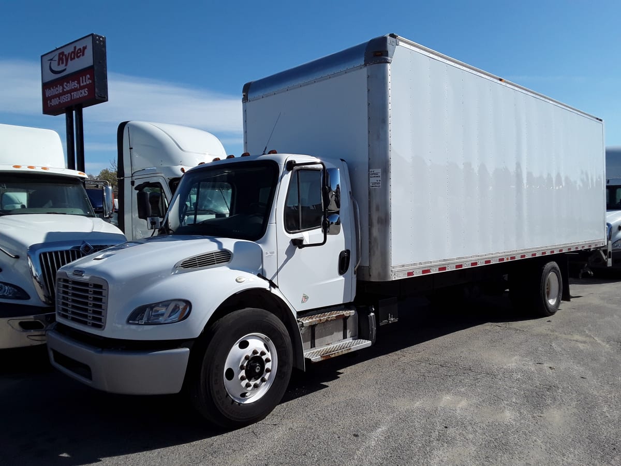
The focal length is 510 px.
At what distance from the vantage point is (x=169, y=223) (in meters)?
5.46

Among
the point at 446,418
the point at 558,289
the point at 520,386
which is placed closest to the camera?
the point at 446,418

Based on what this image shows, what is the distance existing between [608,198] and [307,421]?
48.2 feet

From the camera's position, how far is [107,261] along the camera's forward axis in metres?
4.36

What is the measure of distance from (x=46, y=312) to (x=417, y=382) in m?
4.12

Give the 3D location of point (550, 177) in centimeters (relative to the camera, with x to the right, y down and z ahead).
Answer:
(405, -94, 855)

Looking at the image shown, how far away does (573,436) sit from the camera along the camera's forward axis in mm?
4156

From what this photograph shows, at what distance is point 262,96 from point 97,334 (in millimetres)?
3976

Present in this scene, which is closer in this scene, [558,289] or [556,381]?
[556,381]

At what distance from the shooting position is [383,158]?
541 cm

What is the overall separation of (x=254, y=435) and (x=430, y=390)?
1.99m

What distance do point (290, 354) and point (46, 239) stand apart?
3459 millimetres

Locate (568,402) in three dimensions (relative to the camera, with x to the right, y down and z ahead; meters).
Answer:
(2.48, 1.63, 4.88)

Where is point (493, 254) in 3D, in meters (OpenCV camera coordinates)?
(2.56, 0.30, 7.11)

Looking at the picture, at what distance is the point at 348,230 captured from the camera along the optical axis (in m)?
5.45

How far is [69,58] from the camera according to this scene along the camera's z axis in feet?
59.2

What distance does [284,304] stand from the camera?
4.79m

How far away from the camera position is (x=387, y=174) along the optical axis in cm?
541

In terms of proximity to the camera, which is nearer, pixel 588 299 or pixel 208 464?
pixel 208 464

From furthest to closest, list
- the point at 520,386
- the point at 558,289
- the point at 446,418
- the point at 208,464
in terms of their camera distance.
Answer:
the point at 558,289
the point at 520,386
the point at 446,418
the point at 208,464

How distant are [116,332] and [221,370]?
34.6 inches

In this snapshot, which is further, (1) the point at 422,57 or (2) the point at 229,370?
(1) the point at 422,57

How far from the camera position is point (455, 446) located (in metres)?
3.98
